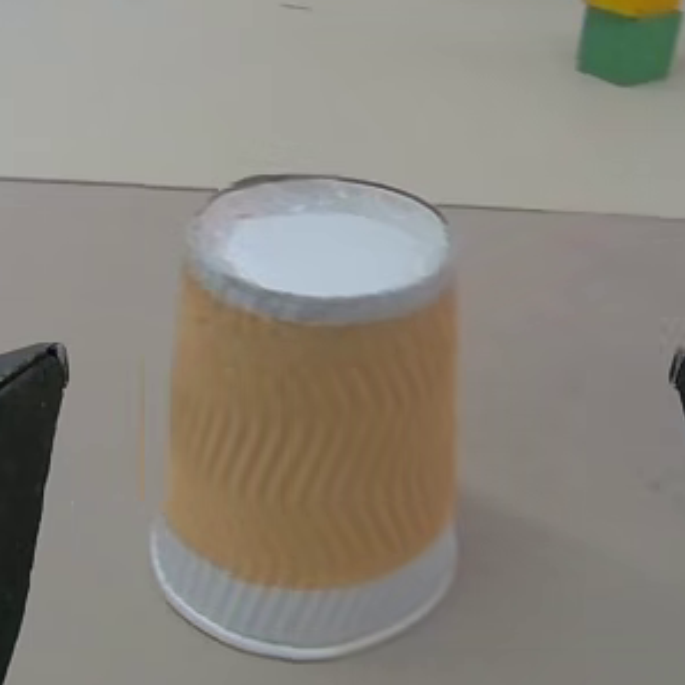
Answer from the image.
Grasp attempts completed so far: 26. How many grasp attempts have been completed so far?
A total of 26 grasp attempts have been completed.
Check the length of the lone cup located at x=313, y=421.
10 cm.
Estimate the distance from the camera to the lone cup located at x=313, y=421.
17 cm.
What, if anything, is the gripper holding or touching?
Nothing.
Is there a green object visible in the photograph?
Yes, there is.
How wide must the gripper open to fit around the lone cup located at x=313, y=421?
6 cm.
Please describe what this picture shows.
An upside-down paper cup with a wavy-patterned tan band stands on a grey surface between dark gripper tips, with a green and yellow object in the background.
